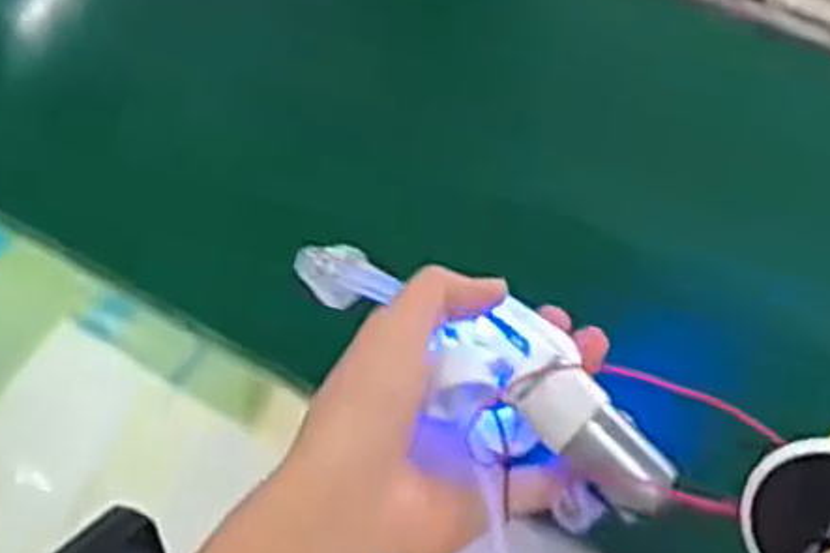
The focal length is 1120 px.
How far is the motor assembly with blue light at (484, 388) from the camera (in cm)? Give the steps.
Edges: (343, 244), (647, 517)
Actual size ≈ 14.9 cm
Size in pixels = √((647 − 343)² + (517 − 244)²) = 409 px
Distance from the camera = focal length × actual size ÷ size in pixels = 1120 × 14.9 ÷ 409 = 40.8 cm
